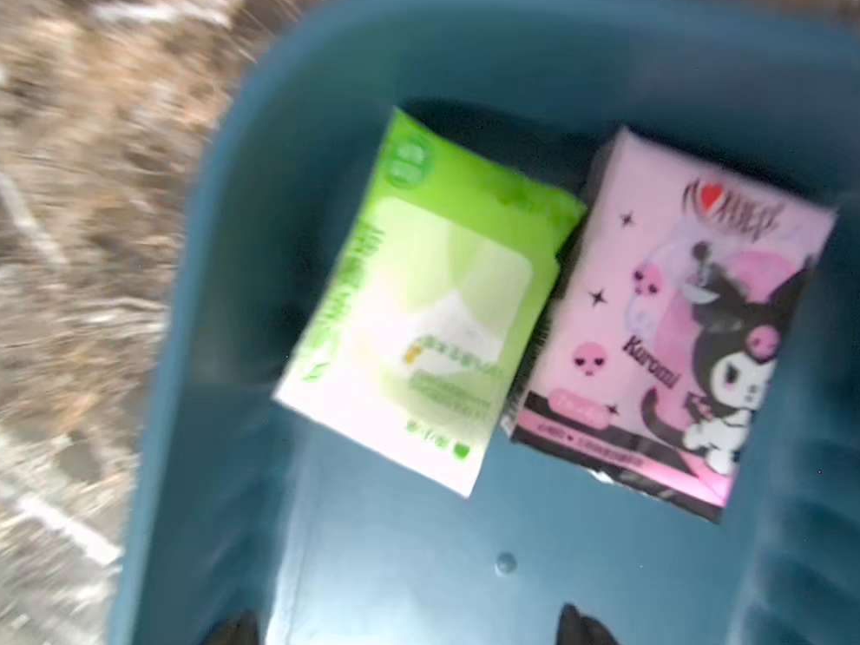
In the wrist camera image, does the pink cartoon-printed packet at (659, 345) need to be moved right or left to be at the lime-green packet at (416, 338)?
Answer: left
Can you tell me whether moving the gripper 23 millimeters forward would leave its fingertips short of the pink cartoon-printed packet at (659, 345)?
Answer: yes
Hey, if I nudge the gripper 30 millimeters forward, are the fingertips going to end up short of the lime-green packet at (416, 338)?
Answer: yes
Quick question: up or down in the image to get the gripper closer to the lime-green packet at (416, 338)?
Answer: up
